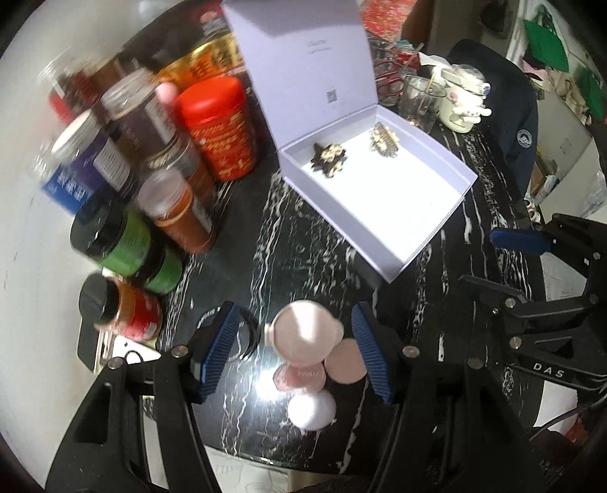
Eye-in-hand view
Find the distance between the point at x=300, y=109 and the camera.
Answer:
Looks like 289 mm.
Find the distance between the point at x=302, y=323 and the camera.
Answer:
Looks like 199 mm.
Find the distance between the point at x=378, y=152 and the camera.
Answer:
Looks like 376 mm.
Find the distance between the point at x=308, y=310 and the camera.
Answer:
Looks like 203 mm.
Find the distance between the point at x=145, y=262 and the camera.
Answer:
Looks like 224 mm.
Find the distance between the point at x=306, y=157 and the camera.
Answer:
Looks like 355 mm.
